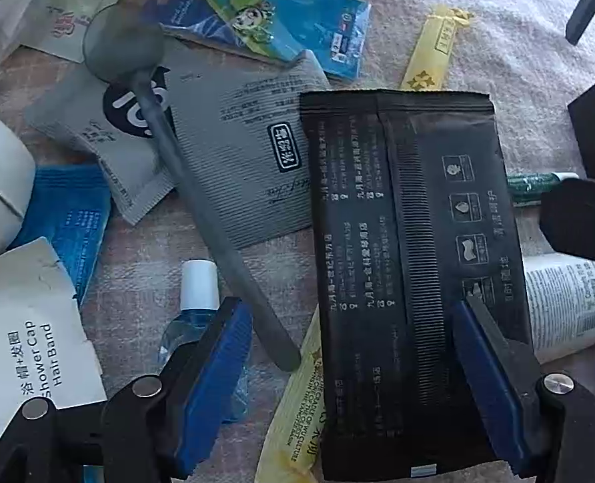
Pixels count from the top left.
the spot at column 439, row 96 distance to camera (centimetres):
14.7
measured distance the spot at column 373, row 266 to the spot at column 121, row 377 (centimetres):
9.6
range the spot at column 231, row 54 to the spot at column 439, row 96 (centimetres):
8.9
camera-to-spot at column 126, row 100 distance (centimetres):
14.6
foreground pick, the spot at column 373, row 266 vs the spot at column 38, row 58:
spot at column 373, row 266
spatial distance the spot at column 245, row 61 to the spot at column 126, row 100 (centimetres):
5.3
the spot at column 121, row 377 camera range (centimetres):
13.2
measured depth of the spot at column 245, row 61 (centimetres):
16.1
